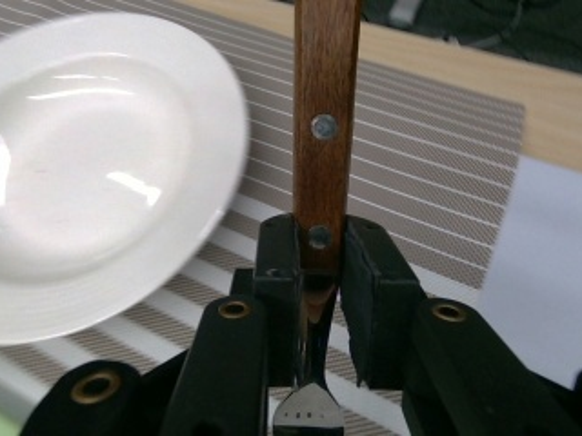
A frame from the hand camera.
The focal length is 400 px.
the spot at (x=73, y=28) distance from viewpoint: 26 cm
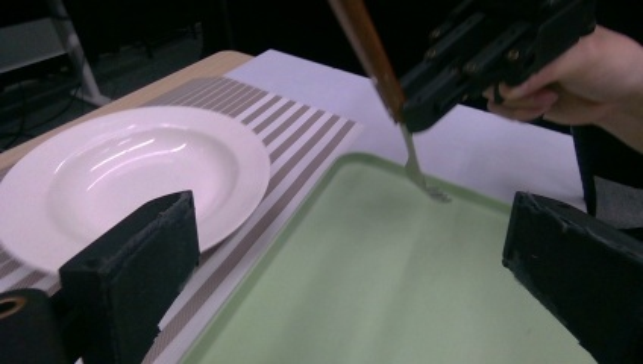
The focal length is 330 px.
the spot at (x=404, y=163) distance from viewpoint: 38 cm
